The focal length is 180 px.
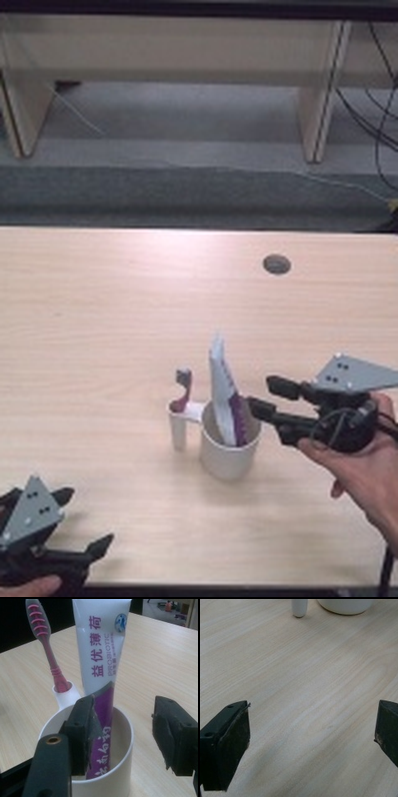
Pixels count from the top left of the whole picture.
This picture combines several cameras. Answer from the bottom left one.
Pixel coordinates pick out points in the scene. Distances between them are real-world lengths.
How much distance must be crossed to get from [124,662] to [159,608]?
2609mm

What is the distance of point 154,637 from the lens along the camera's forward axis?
1.501ft

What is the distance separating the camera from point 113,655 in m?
0.125

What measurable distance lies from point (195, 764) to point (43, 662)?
15.96 inches

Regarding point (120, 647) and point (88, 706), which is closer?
point (88, 706)

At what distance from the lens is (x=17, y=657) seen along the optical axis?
0.456 metres

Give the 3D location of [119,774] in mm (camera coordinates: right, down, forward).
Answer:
(15, 54, 127)

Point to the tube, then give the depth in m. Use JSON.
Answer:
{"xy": [98, 653], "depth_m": 0.119}

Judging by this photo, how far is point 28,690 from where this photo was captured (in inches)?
13.97

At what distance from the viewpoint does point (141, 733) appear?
0.820ft

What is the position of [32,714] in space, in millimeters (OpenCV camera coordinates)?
(-111, 27, 306)

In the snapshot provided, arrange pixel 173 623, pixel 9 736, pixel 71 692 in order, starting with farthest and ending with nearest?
pixel 173 623 > pixel 9 736 > pixel 71 692

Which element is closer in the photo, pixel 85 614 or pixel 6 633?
pixel 85 614

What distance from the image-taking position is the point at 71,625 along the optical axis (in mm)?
699

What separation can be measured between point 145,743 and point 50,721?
137 millimetres

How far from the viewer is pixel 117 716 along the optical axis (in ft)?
0.535

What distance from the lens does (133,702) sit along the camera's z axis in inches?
11.65

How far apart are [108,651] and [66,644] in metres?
0.390
